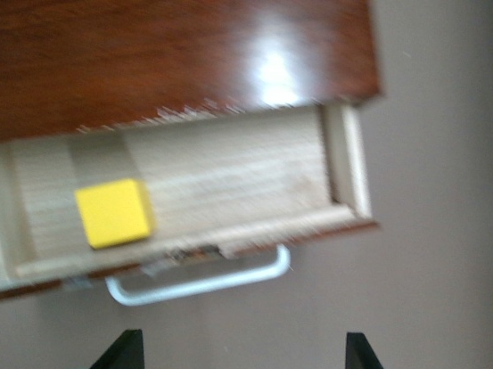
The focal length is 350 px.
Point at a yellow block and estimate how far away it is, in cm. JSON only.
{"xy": [117, 213], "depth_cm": 29.3}
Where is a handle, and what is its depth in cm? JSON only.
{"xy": [275, 269], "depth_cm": 33.7}
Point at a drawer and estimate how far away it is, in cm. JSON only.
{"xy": [239, 183], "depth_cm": 35.5}
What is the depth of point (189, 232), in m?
0.350
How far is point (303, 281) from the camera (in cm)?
49.9
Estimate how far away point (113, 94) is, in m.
0.250
